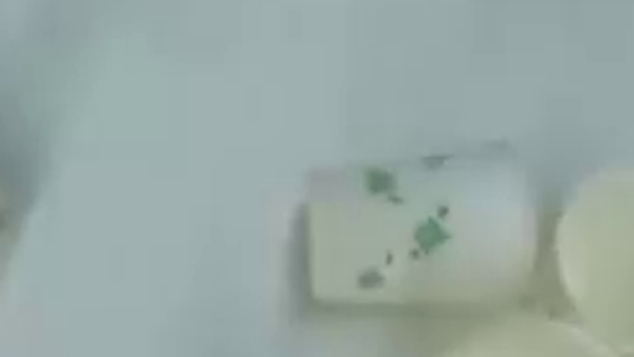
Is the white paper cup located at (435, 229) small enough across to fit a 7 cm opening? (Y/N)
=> Y
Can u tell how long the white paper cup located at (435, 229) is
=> 8.5 cm
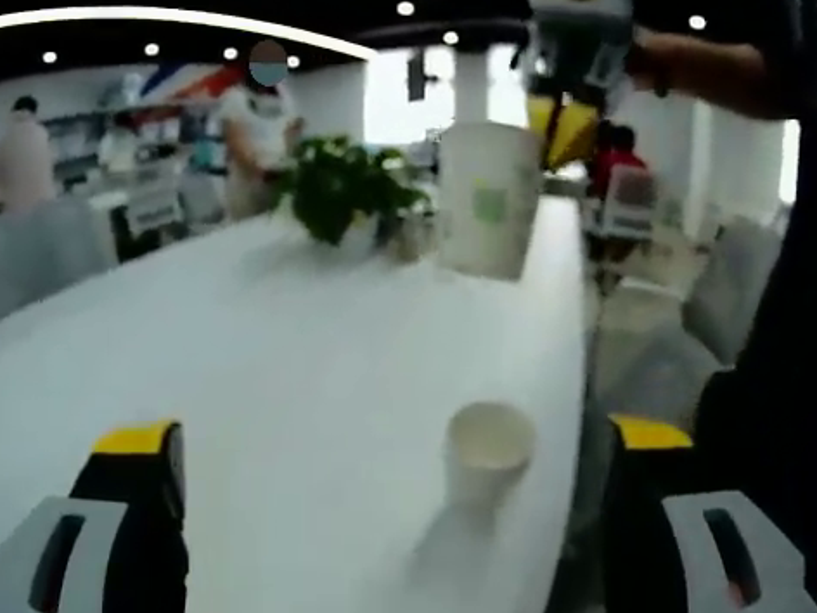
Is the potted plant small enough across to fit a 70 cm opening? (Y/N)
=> Y
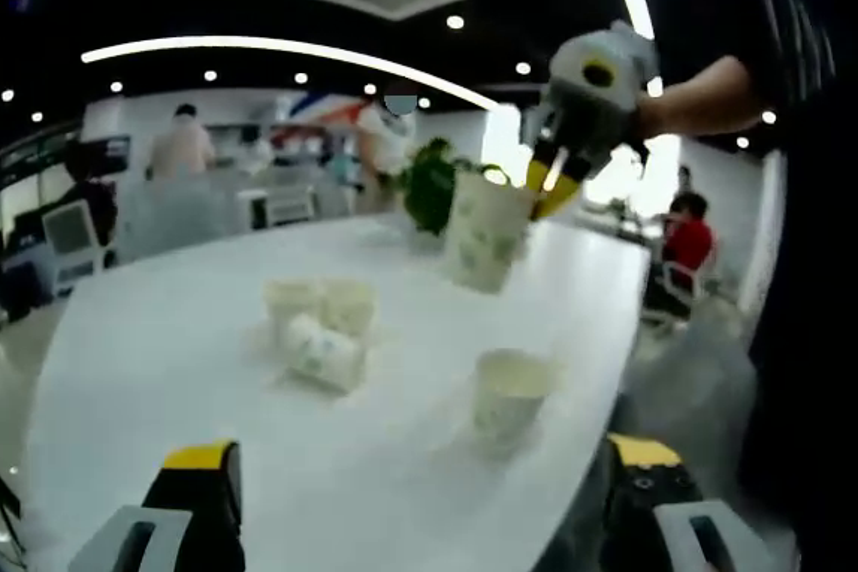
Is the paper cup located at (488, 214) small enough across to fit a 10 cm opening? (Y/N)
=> Y
